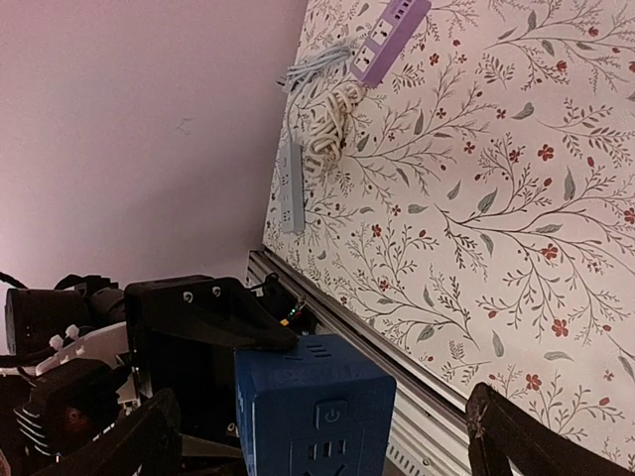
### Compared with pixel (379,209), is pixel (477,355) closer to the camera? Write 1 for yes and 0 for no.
1

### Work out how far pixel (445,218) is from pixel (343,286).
0.212 metres

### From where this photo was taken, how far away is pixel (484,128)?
0.330 metres

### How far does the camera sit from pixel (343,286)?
0.529 metres

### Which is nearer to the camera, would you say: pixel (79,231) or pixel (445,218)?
pixel (445,218)

